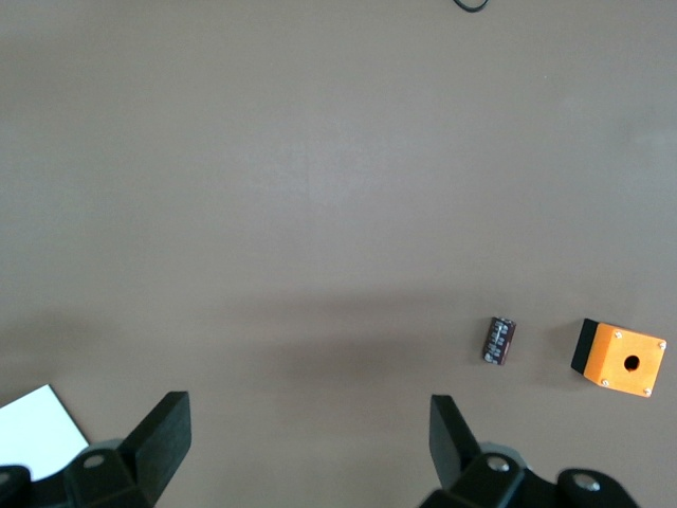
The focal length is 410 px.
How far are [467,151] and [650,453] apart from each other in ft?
1.729

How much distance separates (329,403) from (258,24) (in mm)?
531

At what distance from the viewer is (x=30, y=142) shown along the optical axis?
551mm

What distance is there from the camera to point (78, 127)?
0.549 m

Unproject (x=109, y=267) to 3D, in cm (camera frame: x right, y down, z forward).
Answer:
(-32.5, 1.6, 57.0)

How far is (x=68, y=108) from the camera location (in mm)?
547

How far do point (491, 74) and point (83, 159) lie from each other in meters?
0.566

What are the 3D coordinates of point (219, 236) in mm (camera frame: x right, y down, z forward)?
(-169, -27, 567)

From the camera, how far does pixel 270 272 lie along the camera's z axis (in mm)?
573

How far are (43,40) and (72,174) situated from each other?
0.175 m

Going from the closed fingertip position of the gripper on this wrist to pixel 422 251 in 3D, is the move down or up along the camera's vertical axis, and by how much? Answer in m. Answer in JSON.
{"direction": "up", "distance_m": 0.066}

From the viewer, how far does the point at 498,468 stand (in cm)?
10.2

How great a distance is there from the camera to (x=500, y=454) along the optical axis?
10.9 cm

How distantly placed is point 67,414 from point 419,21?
0.741 m

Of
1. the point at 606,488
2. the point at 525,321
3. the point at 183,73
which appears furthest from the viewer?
the point at 525,321

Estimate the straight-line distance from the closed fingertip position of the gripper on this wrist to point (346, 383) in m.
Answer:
0.446

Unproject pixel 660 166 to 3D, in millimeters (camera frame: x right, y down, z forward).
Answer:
(443, -124, 563)

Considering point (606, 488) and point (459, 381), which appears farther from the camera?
point (459, 381)

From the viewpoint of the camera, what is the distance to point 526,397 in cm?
59.6

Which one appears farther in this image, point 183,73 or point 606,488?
point 183,73

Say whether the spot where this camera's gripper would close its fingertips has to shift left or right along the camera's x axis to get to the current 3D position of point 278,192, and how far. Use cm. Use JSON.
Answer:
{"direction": "left", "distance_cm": 7.5}

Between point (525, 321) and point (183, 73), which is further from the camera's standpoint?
point (525, 321)

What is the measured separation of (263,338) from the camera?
58.3cm

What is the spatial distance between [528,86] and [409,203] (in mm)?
224

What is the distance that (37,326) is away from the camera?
1.897ft

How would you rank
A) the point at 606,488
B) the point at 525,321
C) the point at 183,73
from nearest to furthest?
the point at 606,488, the point at 183,73, the point at 525,321

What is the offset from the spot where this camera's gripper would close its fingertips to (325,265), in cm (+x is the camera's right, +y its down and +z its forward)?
(-1.1, -4.7, 40.9)
